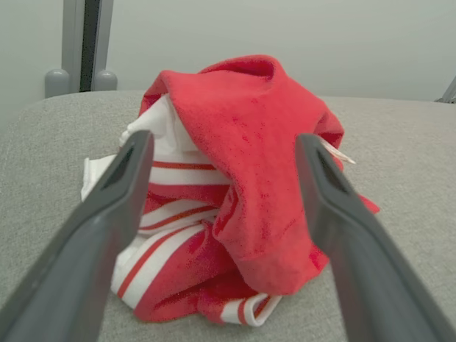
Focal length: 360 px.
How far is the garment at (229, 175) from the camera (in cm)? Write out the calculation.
Actual size ≈ 13.2 cm
Edge pixels: (221, 322), (236, 58)
Size in the image = √((236 - 221)² + (322 - 58)²) = 264 px
Depth = focal length · actual size / size in the image = 360 · 13.2 / 264 = 18.0 cm
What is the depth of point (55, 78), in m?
0.61
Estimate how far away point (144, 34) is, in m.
0.63
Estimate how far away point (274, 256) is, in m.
0.15
